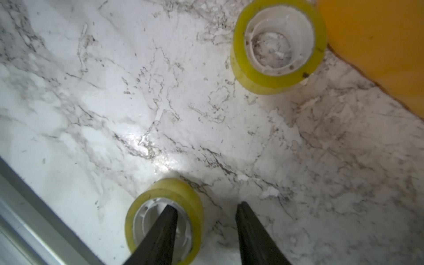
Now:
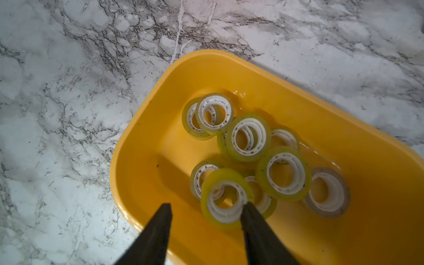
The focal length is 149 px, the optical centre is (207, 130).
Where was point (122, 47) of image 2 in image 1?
out of view
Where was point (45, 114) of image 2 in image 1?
out of view
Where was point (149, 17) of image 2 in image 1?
out of view
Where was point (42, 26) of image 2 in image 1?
out of view
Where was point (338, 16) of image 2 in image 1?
out of view
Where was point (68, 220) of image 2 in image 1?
[140, 69]
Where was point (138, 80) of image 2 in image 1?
out of view
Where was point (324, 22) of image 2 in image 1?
out of view
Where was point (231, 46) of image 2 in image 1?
out of view
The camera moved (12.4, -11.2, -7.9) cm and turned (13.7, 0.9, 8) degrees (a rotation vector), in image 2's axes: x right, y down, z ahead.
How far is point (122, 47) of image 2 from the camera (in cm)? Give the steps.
In image 1: out of view, so can't triangulate
Depth ≈ 23.7 cm
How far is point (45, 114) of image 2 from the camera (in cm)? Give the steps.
In image 1: out of view, so can't triangulate
Depth ≈ 22.1 cm
